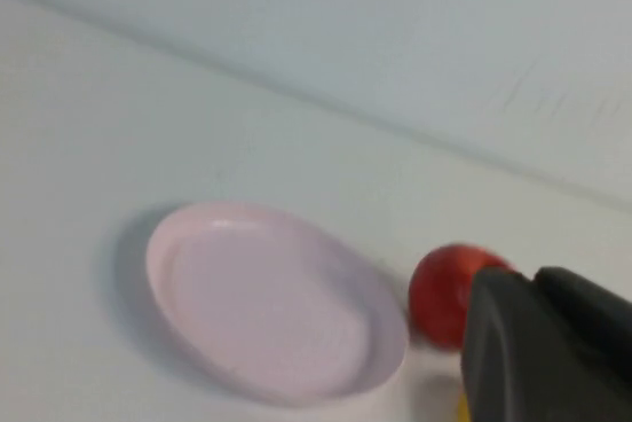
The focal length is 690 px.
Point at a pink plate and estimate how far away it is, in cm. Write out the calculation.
Location: (271, 303)
Edge pixels: (151, 235), (391, 376)
Apparent size = sqrt((391 - 151)**2 + (376 - 235)**2) = 278 px
Real size ~ 18.5 cm
Distance from the camera = focal length * real size / apparent size = 690 * 18.5 / 278 = 45.9 cm
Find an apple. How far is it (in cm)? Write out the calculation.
Location: (448, 292)
Edge pixels: (419, 336), (480, 246)
Apparent size = sqrt((480 - 419)**2 + (336 - 246)**2) = 109 px
Real size ~ 8.2 cm
Distance from the camera = focal length * real size / apparent size = 690 * 8.2 / 109 = 51.9 cm
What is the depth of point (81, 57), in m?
0.695
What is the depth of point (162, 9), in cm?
73.5
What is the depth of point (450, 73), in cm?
79.5
